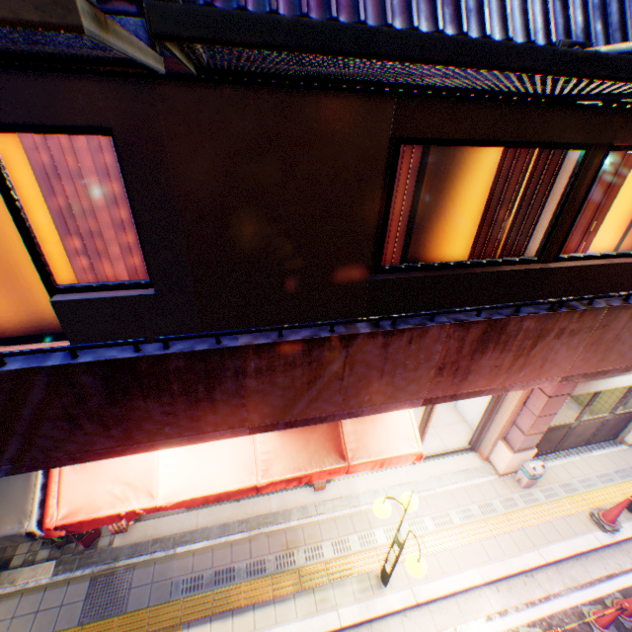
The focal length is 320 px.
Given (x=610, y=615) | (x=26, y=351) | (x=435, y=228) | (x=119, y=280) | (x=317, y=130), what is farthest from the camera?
(x=610, y=615)

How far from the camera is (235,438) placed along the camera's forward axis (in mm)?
4605

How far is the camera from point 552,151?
13.6 feet

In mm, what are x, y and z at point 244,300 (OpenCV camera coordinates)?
(-891, -191, 3934)

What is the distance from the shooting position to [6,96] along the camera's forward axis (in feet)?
8.15

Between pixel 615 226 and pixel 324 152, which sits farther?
pixel 615 226

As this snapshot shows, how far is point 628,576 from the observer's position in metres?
6.13

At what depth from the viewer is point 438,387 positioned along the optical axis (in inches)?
142

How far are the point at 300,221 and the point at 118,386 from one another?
2.39 metres

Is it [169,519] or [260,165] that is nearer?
[260,165]

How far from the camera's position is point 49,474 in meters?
4.17

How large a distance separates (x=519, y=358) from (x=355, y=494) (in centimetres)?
499

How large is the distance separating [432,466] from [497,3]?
320 inches

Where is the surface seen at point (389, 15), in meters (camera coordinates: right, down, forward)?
(0.43, -1.74, 1.83)

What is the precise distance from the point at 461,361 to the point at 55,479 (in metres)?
5.18

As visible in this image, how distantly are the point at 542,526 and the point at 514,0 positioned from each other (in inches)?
340

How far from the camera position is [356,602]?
17.9ft

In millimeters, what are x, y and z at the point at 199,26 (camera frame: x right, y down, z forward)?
(-274, -684, 746)

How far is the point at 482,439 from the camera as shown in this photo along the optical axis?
7754 mm

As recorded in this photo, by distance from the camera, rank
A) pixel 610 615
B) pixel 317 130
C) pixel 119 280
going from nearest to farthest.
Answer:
pixel 317 130, pixel 119 280, pixel 610 615

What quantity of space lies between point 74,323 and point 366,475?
6.56 m

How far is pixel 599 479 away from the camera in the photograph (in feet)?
24.8

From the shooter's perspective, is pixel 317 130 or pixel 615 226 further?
pixel 615 226
